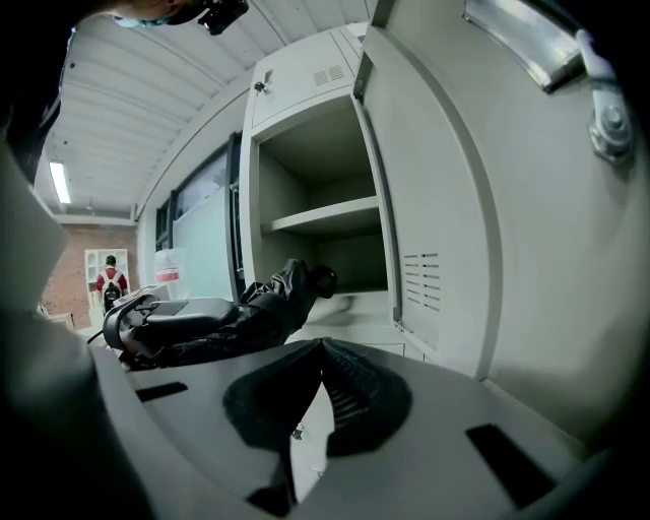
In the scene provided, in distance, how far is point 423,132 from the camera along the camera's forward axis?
99mm

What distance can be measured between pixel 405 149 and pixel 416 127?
31mm

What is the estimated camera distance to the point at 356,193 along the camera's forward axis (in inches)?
22.19

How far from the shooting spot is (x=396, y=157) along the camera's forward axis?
0.159 metres

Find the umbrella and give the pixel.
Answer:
(258, 304)

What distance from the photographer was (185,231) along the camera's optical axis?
1.748m

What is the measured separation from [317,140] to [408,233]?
0.338m

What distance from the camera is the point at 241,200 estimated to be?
0.952 ft

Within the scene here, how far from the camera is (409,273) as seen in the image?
0.176 metres

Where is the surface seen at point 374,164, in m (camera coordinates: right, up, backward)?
(0.073, 0.141, -0.199)

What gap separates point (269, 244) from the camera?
32.9cm

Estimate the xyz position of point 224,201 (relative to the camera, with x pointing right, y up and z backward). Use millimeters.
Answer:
(-962, 560, -1275)

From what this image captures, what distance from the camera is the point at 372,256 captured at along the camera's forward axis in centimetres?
59.1

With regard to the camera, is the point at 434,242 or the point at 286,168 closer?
the point at 434,242

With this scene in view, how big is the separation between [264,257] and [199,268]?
1.886 meters

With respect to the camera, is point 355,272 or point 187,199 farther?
point 187,199

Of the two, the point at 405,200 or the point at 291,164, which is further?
the point at 291,164

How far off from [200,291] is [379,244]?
6.789 feet
